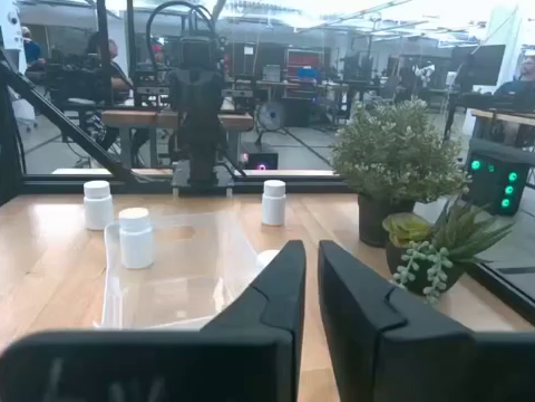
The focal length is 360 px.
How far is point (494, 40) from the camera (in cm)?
379.3
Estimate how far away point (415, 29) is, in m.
4.087
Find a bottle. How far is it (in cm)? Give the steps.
Position in the image: (97, 191)
Edge pixels: (98, 181), (98, 229)
Span in pixels = 229 - 181 = 48 px
Physical span: about 7.4 cm
Distance = focal length * physical span / span in pixels = 360 * 7.4 / 48 = 55.5 cm
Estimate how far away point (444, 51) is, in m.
4.139
